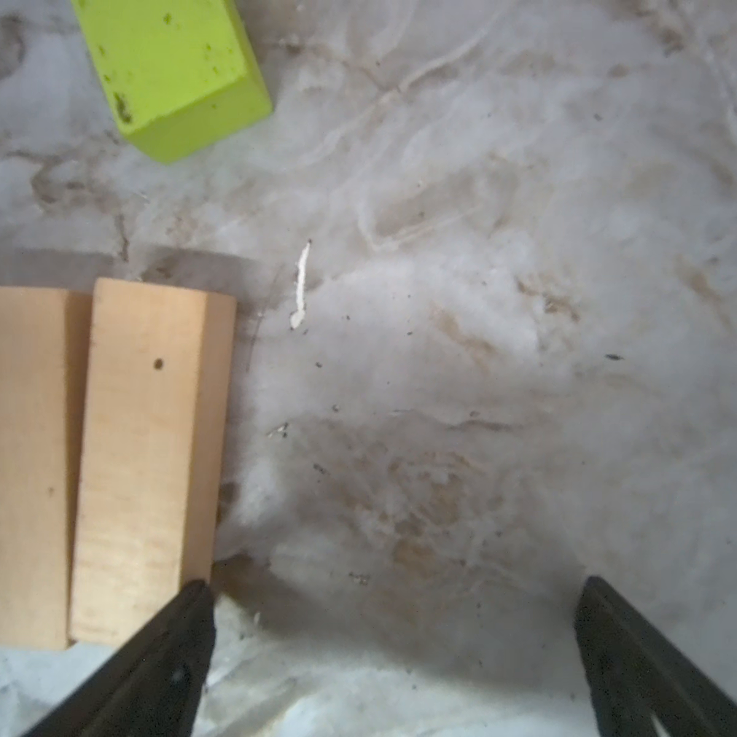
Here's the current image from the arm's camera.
[request] Sideways move to line up with the lime-green block at 169,50, please. In mm, please.
[reply] left: 44
[request] If I'm looking through this camera, how far away is the lime-green block at 169,50? In mm, please. Digits only.
[reply] 83
[request] Before grasping, in my camera's picture, do I need to go up or down to point straight at the lime-green block at 169,50?
[reply] up
